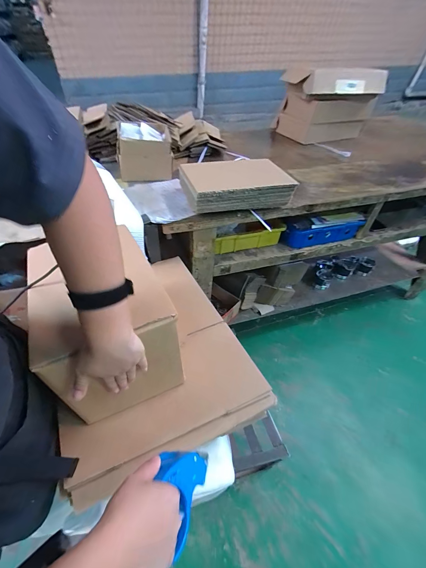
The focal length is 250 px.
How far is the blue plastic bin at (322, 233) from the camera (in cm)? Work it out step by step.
Endpoints: (281, 234), (361, 227)
True span ≈ 33.6 cm
Apparent span = √((361 − 281)² + (234 − 227)²) = 80 px
Distance from the camera = focal length × true span / apparent span = 250 × 33.6 / 80 = 105.0 cm
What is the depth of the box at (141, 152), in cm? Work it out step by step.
Endpoints: (142, 121), (142, 182)
True span ≈ 23.1 cm
Apparent span = 182 − 121 = 61 px
Distance from the camera = focal length × true span / apparent span = 250 × 23.1 / 61 = 94.7 cm
